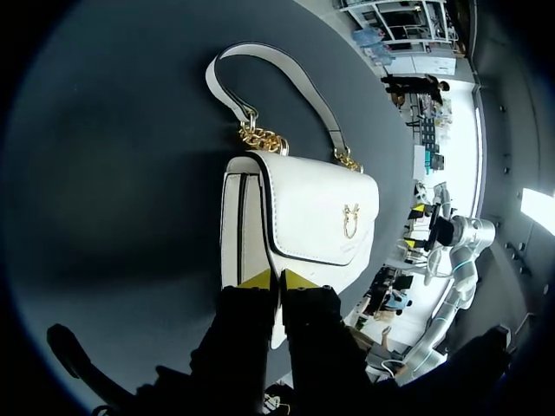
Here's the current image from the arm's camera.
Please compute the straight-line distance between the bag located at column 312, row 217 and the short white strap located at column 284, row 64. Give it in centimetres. 15.4 cm
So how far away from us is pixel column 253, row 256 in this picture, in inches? 4.9 in
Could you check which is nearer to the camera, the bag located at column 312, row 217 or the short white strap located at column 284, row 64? the bag
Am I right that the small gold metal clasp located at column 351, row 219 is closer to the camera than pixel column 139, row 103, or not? nope
